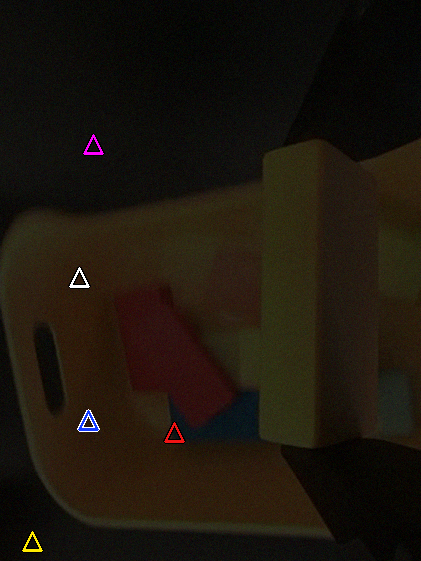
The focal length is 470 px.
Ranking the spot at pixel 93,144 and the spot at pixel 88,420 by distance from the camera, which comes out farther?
The spot at pixel 93,144 is the farther one.
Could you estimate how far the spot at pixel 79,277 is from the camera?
Roughly 25.6 centimeters from the viewpoint.
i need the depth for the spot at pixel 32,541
Close to 33.0 centimeters.
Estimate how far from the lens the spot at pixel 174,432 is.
26.0 centimeters or so.
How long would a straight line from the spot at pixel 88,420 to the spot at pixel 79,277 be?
Close to 7.7 centimeters.
